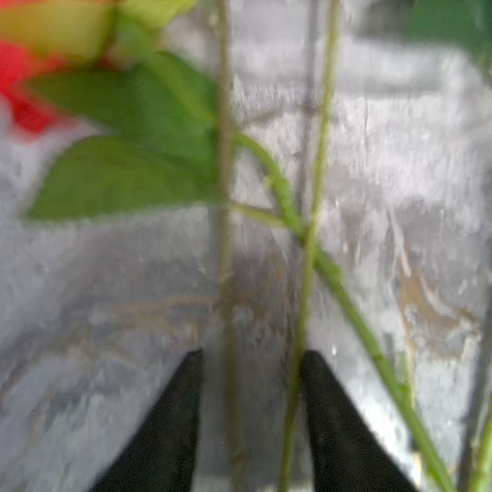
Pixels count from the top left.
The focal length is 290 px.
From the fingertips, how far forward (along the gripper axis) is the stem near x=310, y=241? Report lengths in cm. About 2.6 cm.
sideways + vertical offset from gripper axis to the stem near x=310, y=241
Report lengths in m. 0.021 m right, then 0.037 m up.
